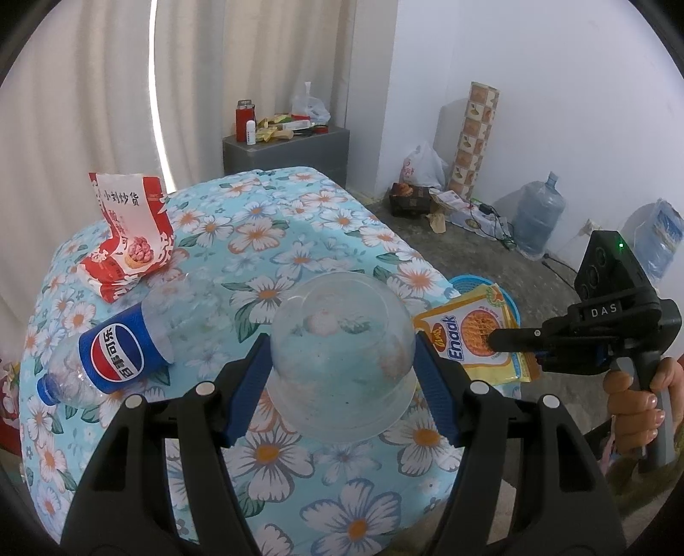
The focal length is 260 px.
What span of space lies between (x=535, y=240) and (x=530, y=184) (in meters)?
0.311

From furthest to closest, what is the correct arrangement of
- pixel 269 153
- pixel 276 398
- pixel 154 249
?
1. pixel 269 153
2. pixel 154 249
3. pixel 276 398

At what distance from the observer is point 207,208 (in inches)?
14.93

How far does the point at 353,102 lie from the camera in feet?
3.999

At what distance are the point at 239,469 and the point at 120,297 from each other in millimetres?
247

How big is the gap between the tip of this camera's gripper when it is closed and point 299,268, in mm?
175

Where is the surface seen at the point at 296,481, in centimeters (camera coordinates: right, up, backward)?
(-3.3, -14.6, -13.9)

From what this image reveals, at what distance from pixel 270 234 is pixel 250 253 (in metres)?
0.043

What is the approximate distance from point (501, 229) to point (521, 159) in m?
0.446

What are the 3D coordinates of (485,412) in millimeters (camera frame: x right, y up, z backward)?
(41, -41, -61)

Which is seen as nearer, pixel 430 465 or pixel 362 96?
pixel 430 465

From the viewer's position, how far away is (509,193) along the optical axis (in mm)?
1312

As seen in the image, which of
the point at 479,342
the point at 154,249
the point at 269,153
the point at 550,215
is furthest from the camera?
the point at 550,215

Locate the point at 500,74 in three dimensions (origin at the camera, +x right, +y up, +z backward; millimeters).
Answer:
(892, 1128, -967)

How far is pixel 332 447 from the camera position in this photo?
0.534ft

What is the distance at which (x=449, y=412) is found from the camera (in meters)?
0.068

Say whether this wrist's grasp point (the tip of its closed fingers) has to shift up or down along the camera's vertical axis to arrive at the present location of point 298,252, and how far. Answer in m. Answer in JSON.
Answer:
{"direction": "up", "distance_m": 0.059}

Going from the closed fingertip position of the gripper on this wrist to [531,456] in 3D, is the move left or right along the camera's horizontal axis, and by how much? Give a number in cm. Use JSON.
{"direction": "right", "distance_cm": 5.4}

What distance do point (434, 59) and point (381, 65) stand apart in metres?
0.392

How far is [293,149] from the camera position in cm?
99.5

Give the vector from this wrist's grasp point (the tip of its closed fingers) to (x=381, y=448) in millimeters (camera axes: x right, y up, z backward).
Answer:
(28, -97, -34)

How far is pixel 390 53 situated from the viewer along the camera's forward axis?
0.907 m

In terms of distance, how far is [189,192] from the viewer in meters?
0.425

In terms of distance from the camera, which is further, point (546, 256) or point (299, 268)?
point (546, 256)

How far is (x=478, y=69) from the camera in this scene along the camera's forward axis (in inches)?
41.25

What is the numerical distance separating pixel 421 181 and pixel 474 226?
0.401 m
